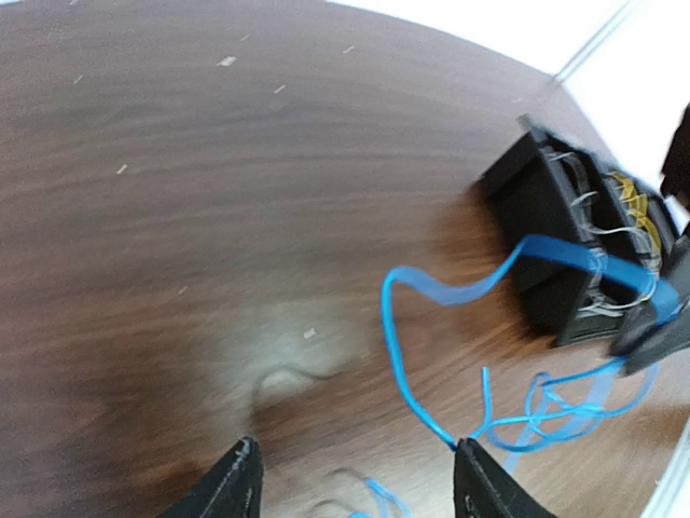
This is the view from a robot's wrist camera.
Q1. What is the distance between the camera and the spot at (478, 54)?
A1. 19.4 inches.

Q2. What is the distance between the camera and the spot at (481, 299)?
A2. 10.0 inches.

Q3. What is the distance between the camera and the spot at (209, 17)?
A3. 11.1 inches.

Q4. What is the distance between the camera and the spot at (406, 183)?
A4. 10.8 inches.

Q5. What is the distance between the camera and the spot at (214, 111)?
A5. 9.1 inches.

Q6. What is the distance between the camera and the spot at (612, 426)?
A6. 10.3 inches.

